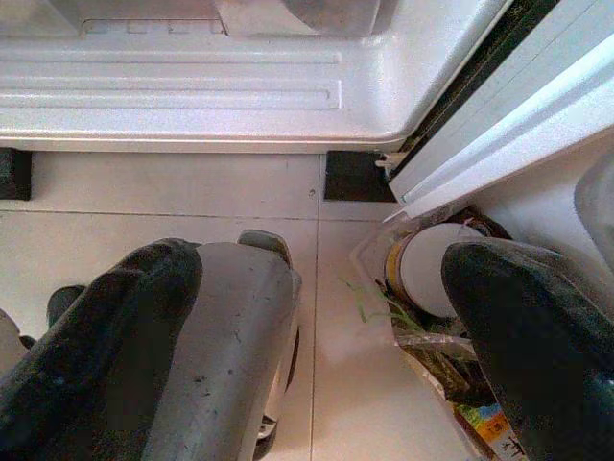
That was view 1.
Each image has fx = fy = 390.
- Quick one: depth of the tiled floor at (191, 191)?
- Approximately 56.0 centimeters.
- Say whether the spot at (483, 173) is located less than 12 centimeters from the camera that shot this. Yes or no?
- No.
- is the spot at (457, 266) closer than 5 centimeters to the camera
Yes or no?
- No.
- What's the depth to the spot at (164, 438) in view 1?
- Approximately 8.7 centimeters.
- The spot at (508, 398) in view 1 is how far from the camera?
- Approximately 7.7 centimeters.
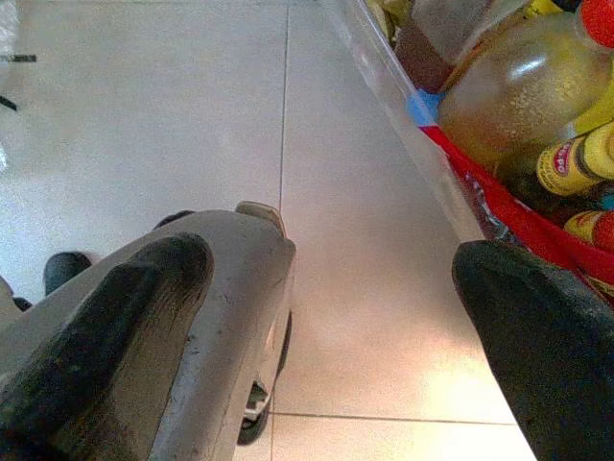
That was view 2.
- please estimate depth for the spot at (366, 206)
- Approximately 59.0 centimeters.
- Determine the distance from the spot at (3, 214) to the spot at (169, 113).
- Approximately 29.5 centimeters.
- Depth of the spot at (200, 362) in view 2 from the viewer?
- Approximately 10.9 centimeters.
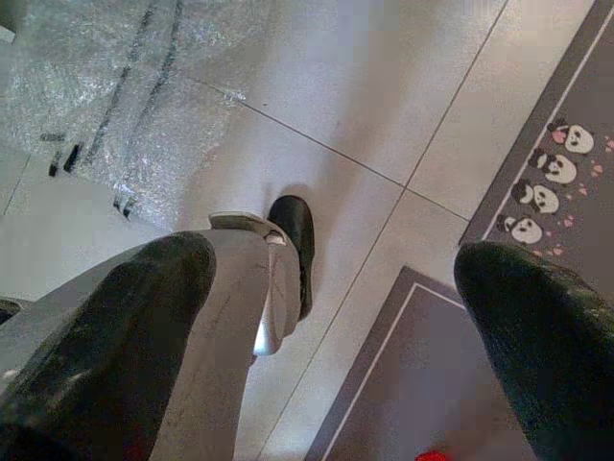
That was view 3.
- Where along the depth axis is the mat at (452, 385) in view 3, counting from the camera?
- Approximately 62.5 centimeters.
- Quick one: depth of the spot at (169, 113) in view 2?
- Approximately 58.7 centimeters.
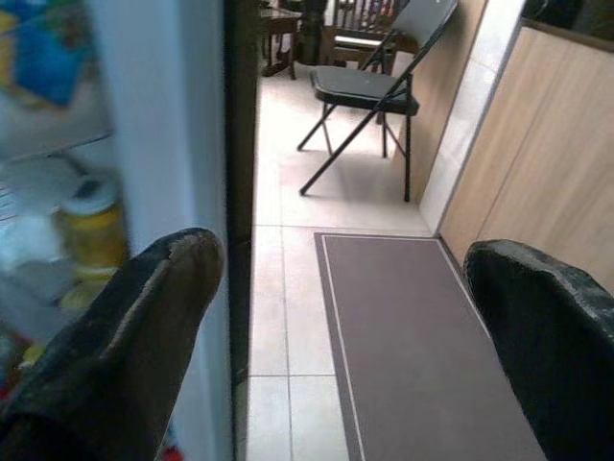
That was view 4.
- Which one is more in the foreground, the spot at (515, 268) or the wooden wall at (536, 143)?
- The spot at (515, 268).
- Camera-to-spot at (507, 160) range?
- Approximately 114.4 centimeters.
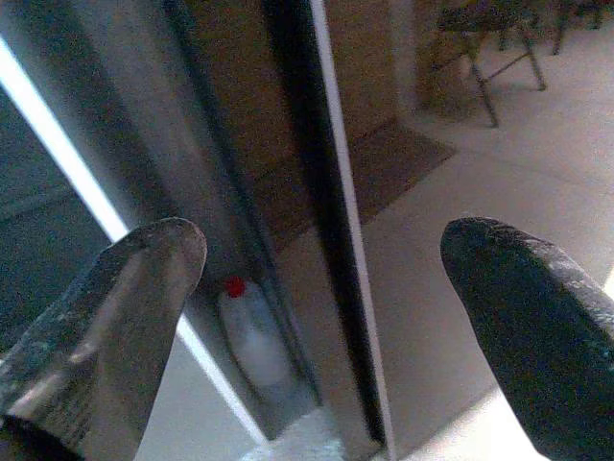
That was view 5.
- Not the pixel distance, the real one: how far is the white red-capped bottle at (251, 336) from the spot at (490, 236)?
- Approximately 64.7 centimeters.
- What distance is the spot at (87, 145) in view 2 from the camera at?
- Approximately 58.4 centimeters.
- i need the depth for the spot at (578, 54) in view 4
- Approximately 91.3 centimeters.
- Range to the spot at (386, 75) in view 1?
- Approximately 43.4 centimeters.
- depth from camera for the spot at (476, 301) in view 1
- Approximately 8.8 centimeters.
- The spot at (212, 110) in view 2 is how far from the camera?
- Approximately 58.8 centimeters.
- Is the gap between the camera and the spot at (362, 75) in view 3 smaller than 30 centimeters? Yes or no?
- No.
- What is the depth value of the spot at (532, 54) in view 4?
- Approximately 104.8 centimeters.
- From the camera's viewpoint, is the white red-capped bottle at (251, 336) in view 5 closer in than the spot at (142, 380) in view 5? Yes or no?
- No.
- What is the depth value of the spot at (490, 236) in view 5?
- Approximately 7.9 centimeters.
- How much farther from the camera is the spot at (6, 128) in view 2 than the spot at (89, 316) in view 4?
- 52.4 centimeters.
